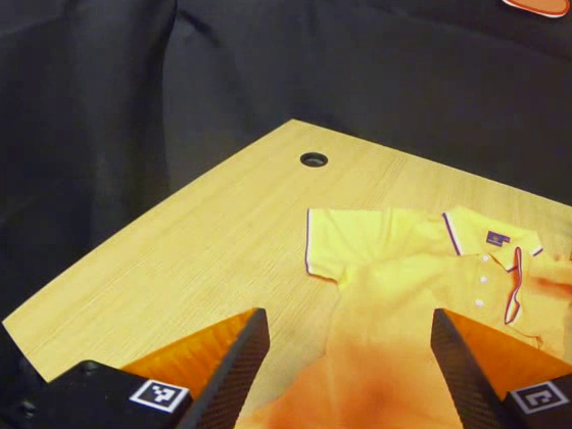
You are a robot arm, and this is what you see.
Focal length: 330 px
Is pixel (484,241) nearer the camera than pixel (543,302), or is it the reverse?
pixel (543,302)
Estimate the real-world distance between pixel (272,241) and pixel (172,100). [millimetres]
608 millimetres
What depth does the camera see pixel (172,100) at (millimetres)?
831 millimetres
